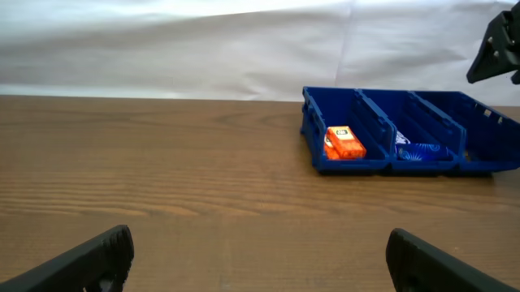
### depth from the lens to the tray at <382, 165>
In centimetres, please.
It's roughly 36.9 cm from the lens.

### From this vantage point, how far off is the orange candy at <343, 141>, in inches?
15.1 in.

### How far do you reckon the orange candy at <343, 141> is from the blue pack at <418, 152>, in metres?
My estimate is 0.105 m.

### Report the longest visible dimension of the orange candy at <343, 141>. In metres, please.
Around 0.059 m long.

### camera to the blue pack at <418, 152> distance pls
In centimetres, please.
Roughly 37.0 cm.

